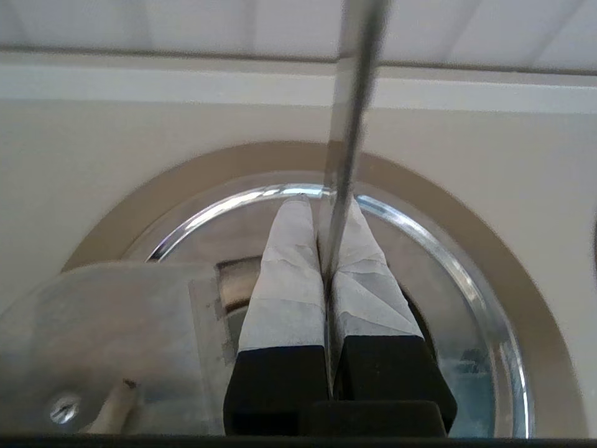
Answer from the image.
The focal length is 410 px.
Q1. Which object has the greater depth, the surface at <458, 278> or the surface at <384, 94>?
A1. The surface at <384, 94>

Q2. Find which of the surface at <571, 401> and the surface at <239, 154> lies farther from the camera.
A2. The surface at <239, 154>

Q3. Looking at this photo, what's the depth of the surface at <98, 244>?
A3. 25.4 centimetres

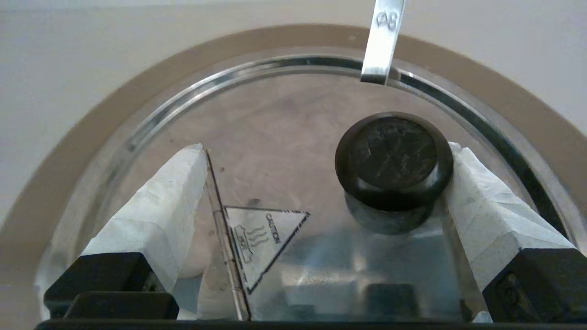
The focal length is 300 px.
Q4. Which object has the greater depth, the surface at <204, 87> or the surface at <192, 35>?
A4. The surface at <192, 35>

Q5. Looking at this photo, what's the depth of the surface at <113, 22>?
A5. 25.6 centimetres

